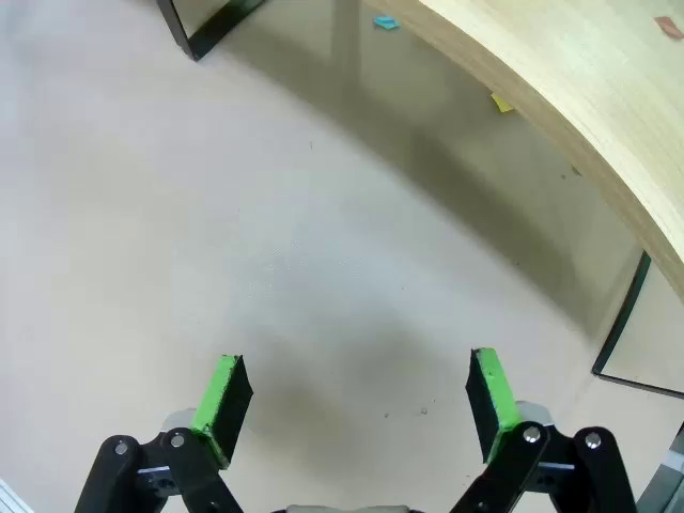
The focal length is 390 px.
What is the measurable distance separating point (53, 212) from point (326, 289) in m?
0.211

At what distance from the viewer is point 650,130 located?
0.101 m

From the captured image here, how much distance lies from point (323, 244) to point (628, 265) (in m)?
0.260

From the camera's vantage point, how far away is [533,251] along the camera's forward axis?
260 mm

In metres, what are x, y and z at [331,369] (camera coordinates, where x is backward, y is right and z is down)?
(-0.242, -0.007, 0.067)

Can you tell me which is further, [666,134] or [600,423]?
[600,423]

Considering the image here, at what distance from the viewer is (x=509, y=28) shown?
9.9 cm

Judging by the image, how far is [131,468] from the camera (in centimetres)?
8.0

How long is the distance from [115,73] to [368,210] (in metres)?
0.224

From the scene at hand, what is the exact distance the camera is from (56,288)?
0.226m

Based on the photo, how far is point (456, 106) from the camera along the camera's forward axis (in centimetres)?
26.1

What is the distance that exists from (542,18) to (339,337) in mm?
206

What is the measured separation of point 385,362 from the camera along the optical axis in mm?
245

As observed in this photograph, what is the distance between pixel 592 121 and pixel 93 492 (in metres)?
0.175

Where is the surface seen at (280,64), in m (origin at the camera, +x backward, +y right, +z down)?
(-0.251, -0.045, -0.144)

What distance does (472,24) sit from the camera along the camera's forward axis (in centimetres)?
9.6

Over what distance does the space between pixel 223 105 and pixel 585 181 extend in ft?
0.935

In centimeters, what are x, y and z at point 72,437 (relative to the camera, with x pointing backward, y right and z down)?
(-22.0, -20.4, 13.0)

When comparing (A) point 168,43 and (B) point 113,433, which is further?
(A) point 168,43

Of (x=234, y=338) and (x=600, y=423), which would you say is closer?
(x=234, y=338)

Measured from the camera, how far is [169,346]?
23.3 centimetres
